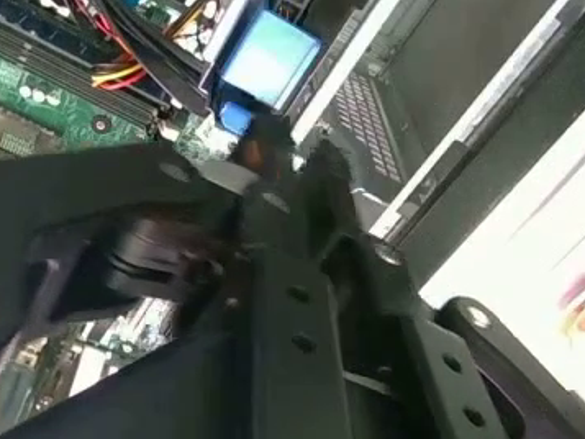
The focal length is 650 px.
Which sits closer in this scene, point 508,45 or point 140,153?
point 140,153

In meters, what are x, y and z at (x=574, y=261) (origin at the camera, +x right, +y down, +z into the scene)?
(0.192, 0.028, 0.458)

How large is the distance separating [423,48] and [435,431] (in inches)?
10.84

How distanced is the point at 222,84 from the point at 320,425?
16.0 cm

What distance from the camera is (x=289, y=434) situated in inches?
2.64

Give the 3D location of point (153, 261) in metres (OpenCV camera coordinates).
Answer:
(-0.023, 0.007, 0.106)

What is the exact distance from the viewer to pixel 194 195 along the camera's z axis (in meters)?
0.108

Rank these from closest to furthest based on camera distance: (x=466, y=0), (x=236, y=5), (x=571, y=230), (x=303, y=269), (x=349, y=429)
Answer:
(x=349, y=429)
(x=303, y=269)
(x=236, y=5)
(x=466, y=0)
(x=571, y=230)

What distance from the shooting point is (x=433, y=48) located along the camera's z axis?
0.316 metres

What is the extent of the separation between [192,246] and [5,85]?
0.976ft

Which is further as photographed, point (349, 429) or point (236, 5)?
point (236, 5)

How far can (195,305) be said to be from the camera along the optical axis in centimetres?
11.0

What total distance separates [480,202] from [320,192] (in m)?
0.093

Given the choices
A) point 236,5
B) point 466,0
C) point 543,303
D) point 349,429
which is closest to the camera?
point 349,429

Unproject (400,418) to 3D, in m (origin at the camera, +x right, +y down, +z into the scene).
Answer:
(0.015, 0.027, 0.090)

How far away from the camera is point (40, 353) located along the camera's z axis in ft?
1.418

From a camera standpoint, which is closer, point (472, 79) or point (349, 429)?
point (349, 429)

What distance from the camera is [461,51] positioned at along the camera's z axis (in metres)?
0.281

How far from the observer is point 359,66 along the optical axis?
365 mm

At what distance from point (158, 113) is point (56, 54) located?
63mm

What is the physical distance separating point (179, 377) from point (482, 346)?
0.194 ft

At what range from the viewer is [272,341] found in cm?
7.9

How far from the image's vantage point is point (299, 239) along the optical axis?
11.4 cm
